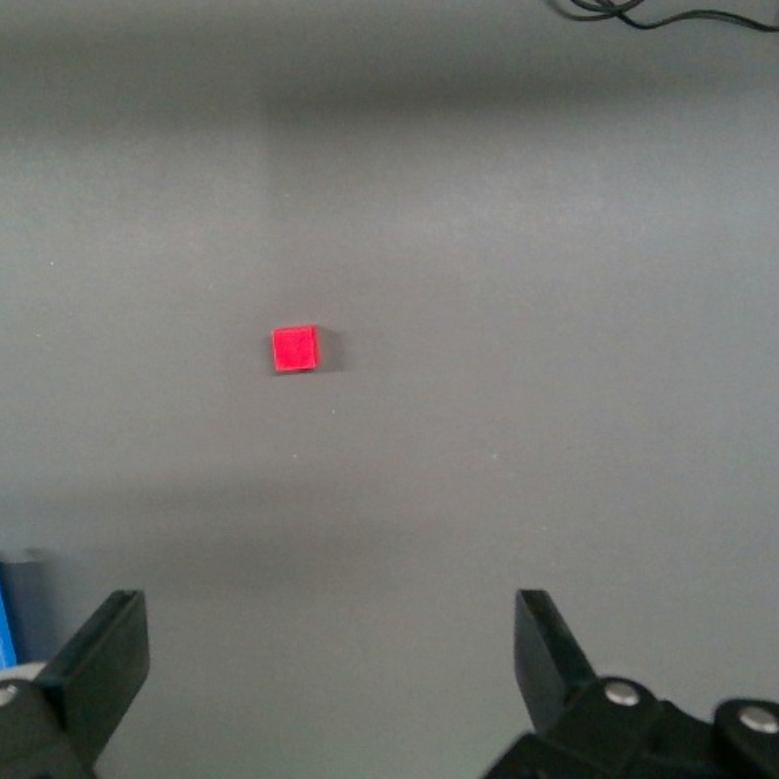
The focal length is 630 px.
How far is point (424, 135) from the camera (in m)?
0.560
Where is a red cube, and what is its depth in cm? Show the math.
Position in the image: (296, 344)
Edge pixels: (293, 326), (297, 371)
Apparent size = √((297 - 293)² + (371 - 326)²) = 45 px
Physical size ≈ 4.1 cm
Depth = focal length · physical size / apparent size = 630 · 4.1 / 45 = 57.4 cm
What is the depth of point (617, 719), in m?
0.098
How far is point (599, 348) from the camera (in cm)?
57.9
